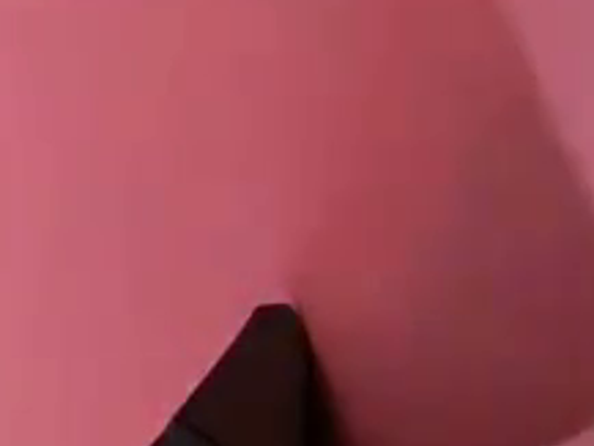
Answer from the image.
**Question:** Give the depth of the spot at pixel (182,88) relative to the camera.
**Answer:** 0.205 meters or so.

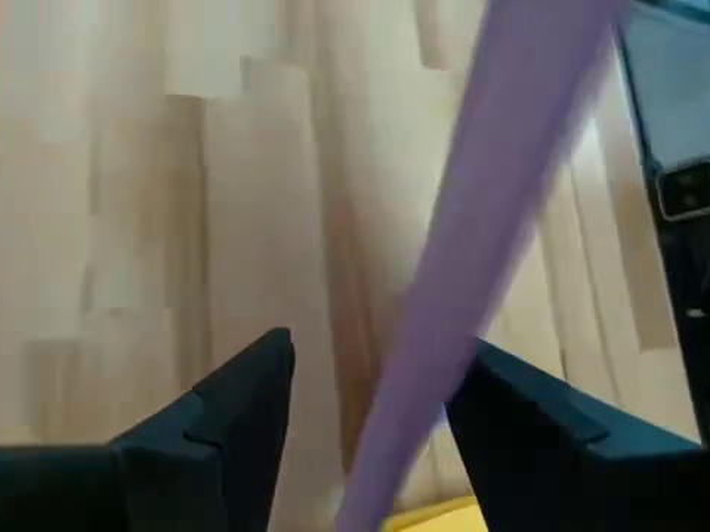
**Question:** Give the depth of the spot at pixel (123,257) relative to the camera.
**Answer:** 0.235 meters or so.

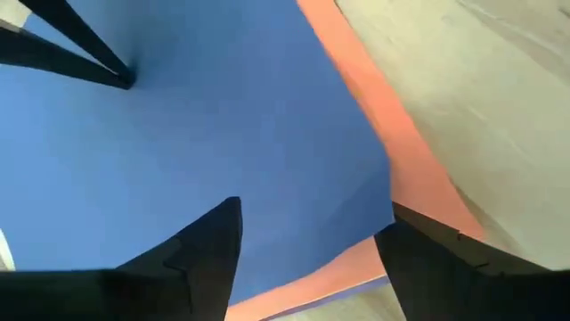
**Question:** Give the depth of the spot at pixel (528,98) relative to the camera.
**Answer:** 0.096 meters or so.

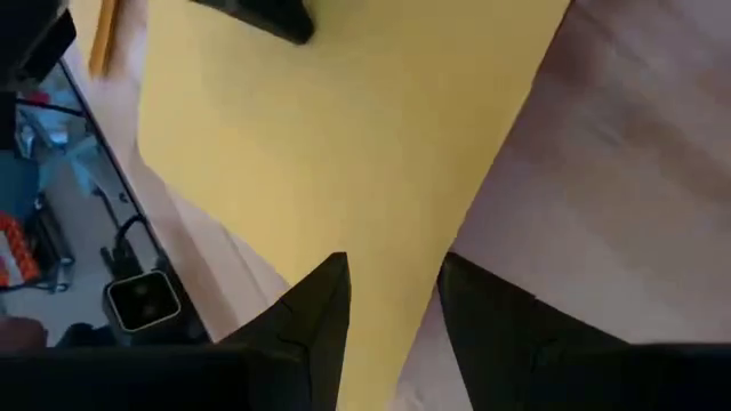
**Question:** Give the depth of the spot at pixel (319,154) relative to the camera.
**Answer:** 0.196 meters or so.

